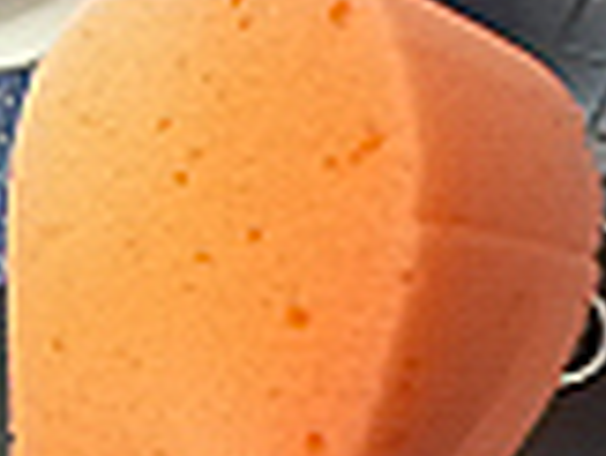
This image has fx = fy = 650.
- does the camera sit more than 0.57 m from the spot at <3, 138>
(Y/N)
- Y
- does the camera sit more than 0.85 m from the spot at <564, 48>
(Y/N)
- N
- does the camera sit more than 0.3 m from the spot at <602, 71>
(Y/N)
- Y
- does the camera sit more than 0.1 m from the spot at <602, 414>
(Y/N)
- Y
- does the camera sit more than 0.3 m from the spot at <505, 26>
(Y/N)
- Y
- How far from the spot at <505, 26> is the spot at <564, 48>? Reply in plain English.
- The segment joining the spot at <564, 48> and the spot at <505, 26> has a length of 53 mm.
